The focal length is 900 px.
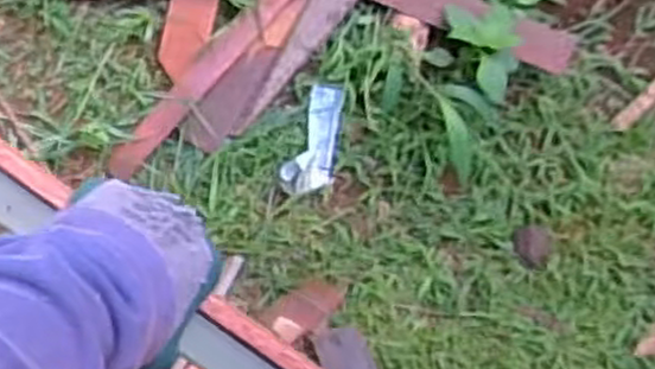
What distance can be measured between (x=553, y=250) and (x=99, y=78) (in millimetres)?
888

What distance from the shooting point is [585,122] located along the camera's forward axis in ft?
5.580

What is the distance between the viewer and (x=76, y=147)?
4.955 feet

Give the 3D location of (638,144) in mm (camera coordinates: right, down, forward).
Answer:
(554, -73, 1707)

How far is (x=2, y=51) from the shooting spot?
1.560m

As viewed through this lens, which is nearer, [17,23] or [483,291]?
[17,23]

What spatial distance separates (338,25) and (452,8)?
198 mm

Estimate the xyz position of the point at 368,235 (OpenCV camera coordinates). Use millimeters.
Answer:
(72, 93, 1665)

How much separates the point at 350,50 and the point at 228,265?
17.42 inches

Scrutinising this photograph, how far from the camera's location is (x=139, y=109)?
160.5cm

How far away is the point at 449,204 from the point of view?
170.1cm

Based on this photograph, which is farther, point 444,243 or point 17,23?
point 444,243

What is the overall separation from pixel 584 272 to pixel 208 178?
71.0cm

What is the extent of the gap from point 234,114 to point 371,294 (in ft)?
1.363

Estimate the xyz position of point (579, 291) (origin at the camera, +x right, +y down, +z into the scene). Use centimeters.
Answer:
(45.7, 19.6, 172.8)

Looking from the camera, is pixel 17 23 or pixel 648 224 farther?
pixel 648 224

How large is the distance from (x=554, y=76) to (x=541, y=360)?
0.518 meters

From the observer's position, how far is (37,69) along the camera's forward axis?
5.150ft

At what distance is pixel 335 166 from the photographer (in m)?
1.667

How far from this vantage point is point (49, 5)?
155.4 cm

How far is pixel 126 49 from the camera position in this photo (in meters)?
1.597
